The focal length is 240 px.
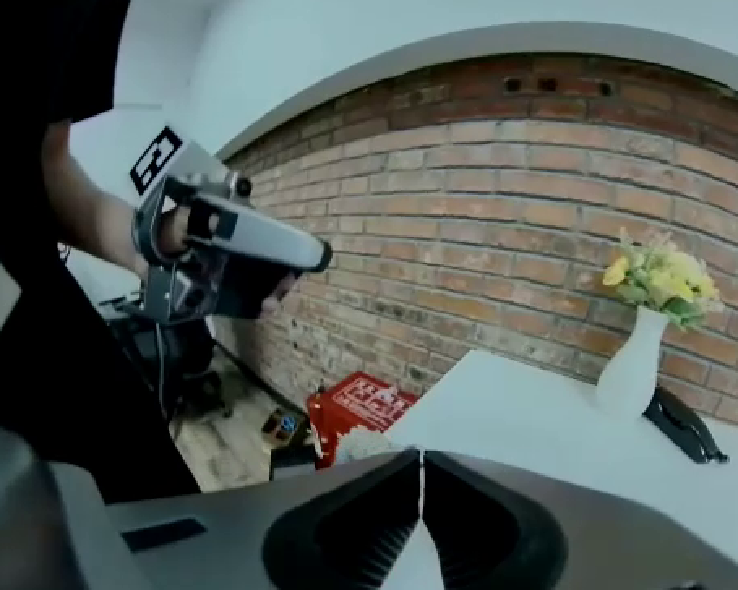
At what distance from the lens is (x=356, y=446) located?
218 mm

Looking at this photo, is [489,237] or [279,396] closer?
[489,237]

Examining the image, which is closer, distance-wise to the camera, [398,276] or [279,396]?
[398,276]

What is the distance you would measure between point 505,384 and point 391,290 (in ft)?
1.311

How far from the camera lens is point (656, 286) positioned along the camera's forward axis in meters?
0.208

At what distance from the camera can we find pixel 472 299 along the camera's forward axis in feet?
1.748

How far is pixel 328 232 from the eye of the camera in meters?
0.838

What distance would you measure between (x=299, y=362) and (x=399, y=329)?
623 mm

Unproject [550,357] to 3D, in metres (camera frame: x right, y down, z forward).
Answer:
(0.385, 0.130, 0.420)

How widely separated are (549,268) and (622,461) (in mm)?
373

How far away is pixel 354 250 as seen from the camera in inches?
30.28

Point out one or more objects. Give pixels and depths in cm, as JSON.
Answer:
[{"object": "table", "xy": [557, 423], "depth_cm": 27.6}]

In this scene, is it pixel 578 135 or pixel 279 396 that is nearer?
pixel 578 135

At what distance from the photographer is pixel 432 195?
566 mm

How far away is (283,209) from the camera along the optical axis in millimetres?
1011

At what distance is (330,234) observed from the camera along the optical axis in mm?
833

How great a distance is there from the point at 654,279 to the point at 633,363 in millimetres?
144

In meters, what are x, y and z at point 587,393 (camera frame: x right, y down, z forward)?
(0.419, 0.187, 0.331)
